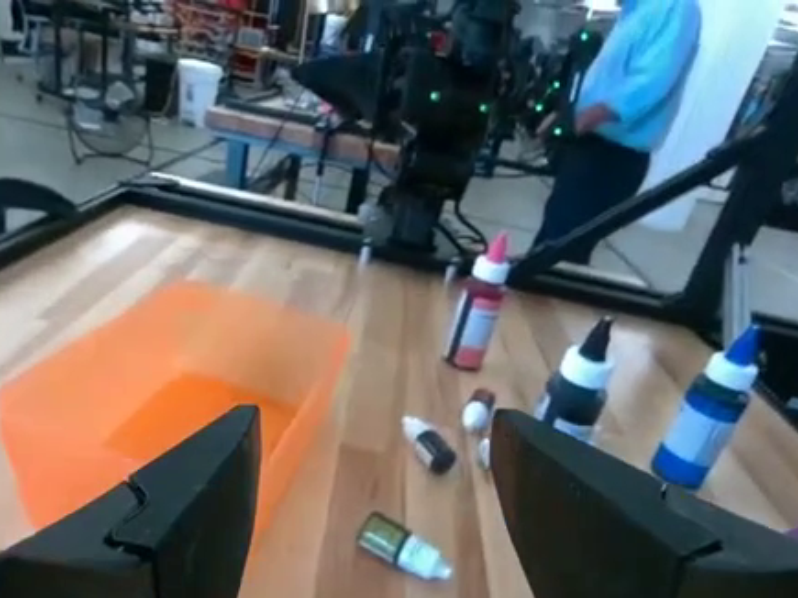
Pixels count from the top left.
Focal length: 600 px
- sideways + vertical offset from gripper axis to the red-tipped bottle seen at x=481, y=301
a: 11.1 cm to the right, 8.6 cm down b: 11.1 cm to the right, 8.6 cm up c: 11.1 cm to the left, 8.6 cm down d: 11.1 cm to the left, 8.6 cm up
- a
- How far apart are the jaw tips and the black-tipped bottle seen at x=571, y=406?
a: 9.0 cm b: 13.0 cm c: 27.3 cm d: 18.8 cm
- c
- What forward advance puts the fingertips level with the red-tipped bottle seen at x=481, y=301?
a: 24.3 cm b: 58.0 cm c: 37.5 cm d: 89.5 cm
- c
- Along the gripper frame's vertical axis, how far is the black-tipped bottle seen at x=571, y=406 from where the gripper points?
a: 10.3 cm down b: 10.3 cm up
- a
